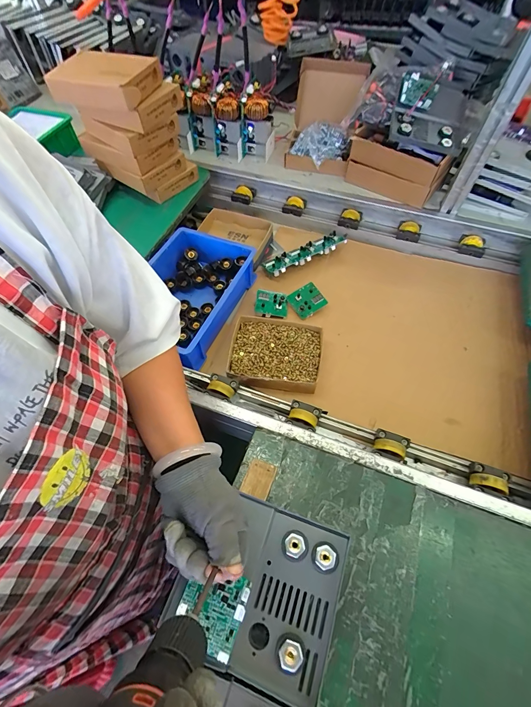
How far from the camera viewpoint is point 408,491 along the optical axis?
43.8cm

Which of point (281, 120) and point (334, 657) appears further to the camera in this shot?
point (281, 120)

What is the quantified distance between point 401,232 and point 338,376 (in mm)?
421

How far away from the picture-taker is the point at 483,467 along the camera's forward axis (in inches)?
18.86

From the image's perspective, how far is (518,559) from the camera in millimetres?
396

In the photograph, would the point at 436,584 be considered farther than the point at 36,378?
Yes

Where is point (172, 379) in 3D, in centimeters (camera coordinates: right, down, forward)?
(-9.9, 2.7, 33.7)

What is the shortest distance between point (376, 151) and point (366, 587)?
832 mm

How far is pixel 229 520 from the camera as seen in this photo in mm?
277

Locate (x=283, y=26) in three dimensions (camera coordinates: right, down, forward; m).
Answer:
(0.056, -1.002, 0.968)

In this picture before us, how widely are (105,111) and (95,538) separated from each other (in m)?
0.757

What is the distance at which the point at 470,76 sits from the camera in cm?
74.2

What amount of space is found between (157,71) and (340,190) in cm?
47.0

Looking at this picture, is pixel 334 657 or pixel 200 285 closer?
pixel 334 657

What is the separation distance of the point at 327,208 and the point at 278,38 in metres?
0.642

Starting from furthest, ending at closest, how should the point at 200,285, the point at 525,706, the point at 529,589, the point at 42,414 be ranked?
1. the point at 200,285
2. the point at 529,589
3. the point at 525,706
4. the point at 42,414

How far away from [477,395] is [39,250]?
665 millimetres

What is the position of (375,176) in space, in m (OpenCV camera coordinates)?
(0.273, -0.440, 0.785)

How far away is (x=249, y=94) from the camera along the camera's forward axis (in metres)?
0.806

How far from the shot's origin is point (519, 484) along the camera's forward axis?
495 mm

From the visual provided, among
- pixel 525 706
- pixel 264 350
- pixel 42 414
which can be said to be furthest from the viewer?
pixel 264 350

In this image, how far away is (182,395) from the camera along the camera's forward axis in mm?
335

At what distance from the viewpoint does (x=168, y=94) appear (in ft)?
2.143
